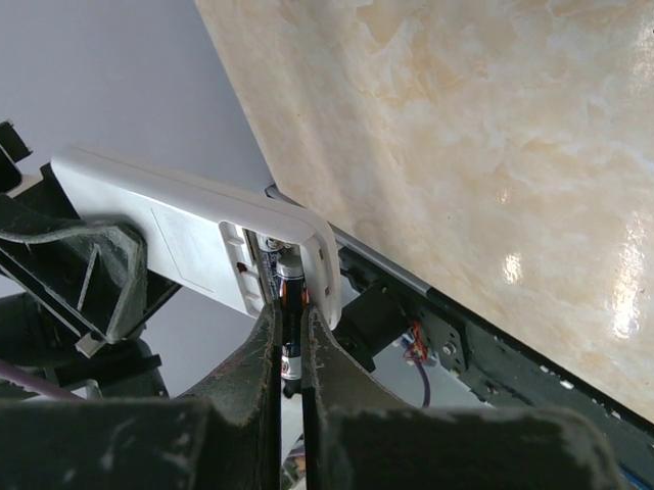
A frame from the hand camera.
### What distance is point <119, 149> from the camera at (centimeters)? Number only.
56.5

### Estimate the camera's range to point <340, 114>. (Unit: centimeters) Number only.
37.9

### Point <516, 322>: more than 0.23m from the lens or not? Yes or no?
Yes

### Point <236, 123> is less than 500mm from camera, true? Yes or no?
No

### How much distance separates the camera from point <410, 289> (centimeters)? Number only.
45.7

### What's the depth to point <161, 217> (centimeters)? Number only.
15.8

